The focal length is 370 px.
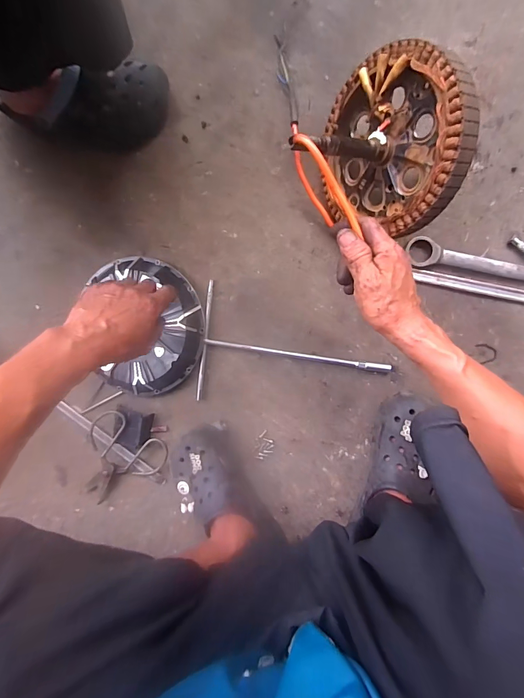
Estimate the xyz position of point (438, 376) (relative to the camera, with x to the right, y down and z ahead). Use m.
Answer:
(0.163, 0.026, 0.337)

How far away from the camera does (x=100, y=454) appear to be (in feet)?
2.06

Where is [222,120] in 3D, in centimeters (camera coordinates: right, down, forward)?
(-5.9, -34.5, 55.0)

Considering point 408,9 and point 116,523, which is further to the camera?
point 116,523

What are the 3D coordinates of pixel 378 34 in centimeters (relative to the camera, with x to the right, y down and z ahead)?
(16.2, -43.8, 50.7)

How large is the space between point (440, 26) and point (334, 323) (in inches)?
16.79

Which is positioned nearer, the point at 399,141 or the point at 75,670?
the point at 75,670

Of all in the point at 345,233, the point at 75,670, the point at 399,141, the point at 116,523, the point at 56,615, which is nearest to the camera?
the point at 75,670

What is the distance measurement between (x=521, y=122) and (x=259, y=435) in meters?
0.59

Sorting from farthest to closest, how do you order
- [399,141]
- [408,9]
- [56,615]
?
[408,9] > [399,141] > [56,615]

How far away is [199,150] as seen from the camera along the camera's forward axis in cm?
55.9

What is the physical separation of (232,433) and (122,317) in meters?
0.30

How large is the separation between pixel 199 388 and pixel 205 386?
0.037ft

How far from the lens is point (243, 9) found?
525mm

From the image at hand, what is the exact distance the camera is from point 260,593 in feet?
1.10

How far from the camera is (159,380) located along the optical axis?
59.2cm

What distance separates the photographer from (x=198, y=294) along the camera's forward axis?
577 mm

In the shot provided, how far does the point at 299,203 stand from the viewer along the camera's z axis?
0.54 m

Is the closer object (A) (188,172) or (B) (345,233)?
(B) (345,233)

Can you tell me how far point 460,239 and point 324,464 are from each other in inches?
15.36

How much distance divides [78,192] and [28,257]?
14.7 cm

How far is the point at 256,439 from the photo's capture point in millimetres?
601

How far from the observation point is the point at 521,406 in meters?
0.32
